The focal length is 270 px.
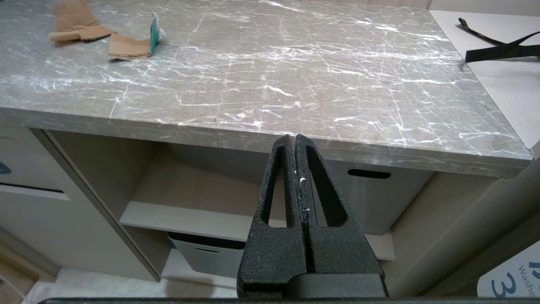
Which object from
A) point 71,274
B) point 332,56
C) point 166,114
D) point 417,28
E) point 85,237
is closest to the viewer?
point 166,114

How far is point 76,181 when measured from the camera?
1.914 ft

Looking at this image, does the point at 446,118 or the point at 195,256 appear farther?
the point at 195,256

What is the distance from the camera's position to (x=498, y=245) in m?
0.47

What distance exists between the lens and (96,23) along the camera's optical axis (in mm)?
578

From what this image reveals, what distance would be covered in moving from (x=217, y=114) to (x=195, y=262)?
29.43 inches

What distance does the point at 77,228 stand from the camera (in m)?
0.76

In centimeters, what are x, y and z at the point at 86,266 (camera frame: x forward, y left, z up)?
(101.9, 69.5, -43.4)

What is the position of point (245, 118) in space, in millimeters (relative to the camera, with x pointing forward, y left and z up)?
(374, 34, 44)

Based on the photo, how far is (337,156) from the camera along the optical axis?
36.9cm

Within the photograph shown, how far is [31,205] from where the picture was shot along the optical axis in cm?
69.4

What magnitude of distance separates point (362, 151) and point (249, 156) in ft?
1.34

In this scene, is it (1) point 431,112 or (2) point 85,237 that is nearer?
(1) point 431,112

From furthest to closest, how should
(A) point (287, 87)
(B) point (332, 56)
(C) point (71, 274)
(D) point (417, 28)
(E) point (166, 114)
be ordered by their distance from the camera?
1. (C) point (71, 274)
2. (D) point (417, 28)
3. (B) point (332, 56)
4. (A) point (287, 87)
5. (E) point (166, 114)

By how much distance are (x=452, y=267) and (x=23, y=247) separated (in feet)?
4.17

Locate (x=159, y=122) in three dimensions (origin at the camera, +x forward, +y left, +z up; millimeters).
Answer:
(368, 150, 38)

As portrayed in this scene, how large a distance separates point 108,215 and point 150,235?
0.814 feet

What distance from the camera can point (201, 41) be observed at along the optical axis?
0.54 meters

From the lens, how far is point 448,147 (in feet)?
1.14

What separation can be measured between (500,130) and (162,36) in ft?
1.96

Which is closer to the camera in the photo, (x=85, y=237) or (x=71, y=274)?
(x=85, y=237)

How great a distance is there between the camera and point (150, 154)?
869 mm

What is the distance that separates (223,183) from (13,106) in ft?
1.71
